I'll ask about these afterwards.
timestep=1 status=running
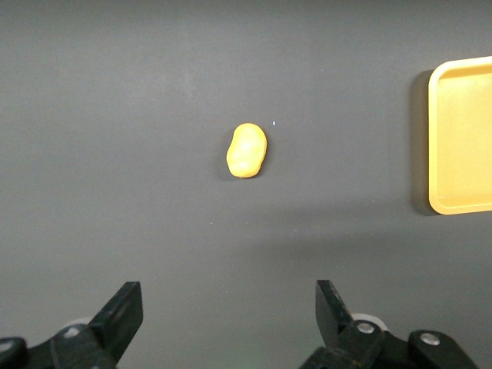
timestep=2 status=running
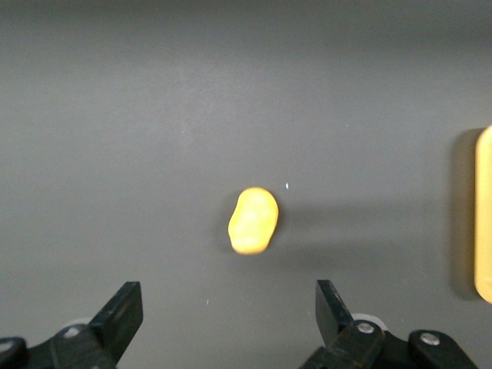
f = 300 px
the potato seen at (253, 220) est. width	6 cm
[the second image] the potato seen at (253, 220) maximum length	10 cm
